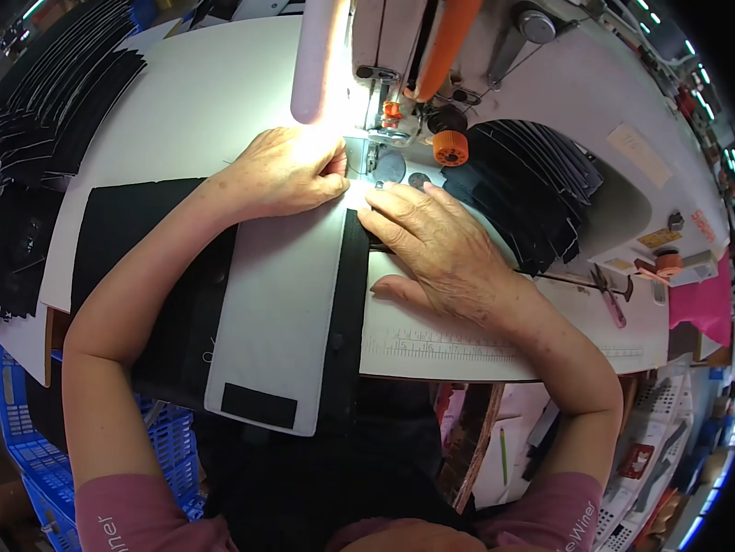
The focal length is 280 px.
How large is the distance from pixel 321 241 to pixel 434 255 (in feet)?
0.301

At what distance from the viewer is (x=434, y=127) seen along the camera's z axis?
14.3 cm

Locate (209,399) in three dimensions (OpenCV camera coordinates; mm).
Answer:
(-123, 98, 184)

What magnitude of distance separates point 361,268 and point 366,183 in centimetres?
8.4

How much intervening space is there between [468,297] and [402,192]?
10.6 cm

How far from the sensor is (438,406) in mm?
775

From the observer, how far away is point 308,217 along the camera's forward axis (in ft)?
0.765

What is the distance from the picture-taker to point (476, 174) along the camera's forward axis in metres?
0.245

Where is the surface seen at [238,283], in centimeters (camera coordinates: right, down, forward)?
(-10.4, 0.5, 21.2)

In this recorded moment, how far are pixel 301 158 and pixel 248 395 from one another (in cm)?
18.2

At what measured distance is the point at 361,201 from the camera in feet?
0.820

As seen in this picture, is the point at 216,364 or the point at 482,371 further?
the point at 482,371

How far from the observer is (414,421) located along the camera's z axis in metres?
0.398

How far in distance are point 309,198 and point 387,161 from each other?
0.113 m

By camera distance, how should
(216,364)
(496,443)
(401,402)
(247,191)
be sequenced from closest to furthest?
(247,191) → (216,364) → (401,402) → (496,443)

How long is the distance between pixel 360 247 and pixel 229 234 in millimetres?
113

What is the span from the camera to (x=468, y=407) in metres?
0.552

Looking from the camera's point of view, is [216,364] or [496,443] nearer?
[216,364]

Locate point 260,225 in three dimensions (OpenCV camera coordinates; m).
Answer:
(-0.089, -0.043, 0.225)

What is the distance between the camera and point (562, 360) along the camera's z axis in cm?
20.8

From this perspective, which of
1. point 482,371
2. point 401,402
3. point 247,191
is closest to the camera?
point 247,191

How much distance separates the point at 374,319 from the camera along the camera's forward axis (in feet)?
0.782

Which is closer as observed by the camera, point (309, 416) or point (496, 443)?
point (309, 416)
